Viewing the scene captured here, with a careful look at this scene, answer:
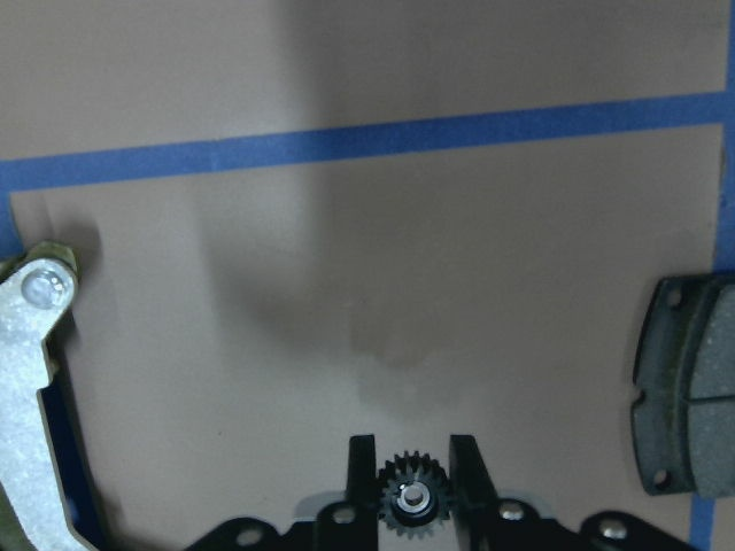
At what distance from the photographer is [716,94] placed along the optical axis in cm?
17.6

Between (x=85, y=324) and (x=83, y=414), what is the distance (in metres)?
0.037

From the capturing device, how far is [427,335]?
0.197m

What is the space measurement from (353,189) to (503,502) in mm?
106

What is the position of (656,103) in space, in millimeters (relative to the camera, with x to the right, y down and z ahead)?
(92, -56, 176)

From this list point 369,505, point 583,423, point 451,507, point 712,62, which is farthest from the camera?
point 583,423

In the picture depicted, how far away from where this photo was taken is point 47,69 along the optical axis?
16.2 cm

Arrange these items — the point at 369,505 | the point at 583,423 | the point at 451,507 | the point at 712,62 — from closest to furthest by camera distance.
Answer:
the point at 369,505
the point at 451,507
the point at 712,62
the point at 583,423

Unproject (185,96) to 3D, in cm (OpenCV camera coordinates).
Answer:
(-6.0, -5.5, 16.7)

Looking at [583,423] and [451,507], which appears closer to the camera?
[451,507]

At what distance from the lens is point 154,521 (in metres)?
0.217

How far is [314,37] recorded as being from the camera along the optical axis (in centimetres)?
16.4

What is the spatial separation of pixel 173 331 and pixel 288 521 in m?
0.094

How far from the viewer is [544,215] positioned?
0.606 ft

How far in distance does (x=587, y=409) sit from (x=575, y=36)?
0.136m

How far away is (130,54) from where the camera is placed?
162mm

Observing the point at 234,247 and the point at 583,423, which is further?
the point at 583,423

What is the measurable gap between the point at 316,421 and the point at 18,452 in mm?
98

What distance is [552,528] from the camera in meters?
0.106

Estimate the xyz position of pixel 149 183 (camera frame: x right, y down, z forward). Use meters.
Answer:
(-0.074, -0.030, 0.174)

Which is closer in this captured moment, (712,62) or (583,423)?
(712,62)

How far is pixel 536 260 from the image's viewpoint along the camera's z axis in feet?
0.623

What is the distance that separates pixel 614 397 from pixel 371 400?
9.5 centimetres
